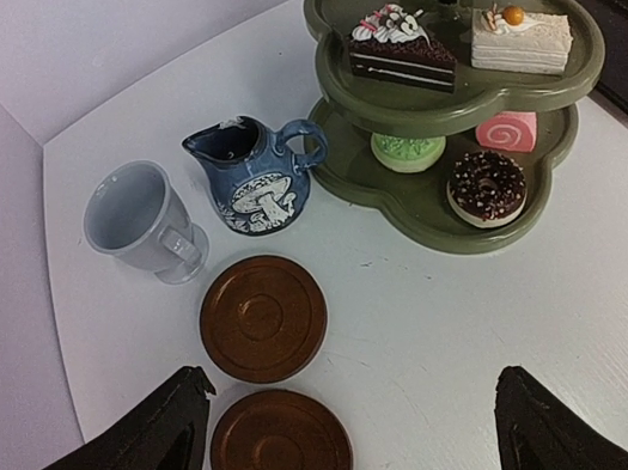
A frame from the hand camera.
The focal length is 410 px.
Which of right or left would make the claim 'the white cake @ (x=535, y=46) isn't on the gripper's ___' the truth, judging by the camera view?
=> left
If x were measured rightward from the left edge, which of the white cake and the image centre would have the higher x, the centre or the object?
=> the object
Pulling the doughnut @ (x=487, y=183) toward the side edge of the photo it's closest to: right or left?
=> right
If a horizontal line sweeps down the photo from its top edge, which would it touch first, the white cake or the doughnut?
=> the white cake
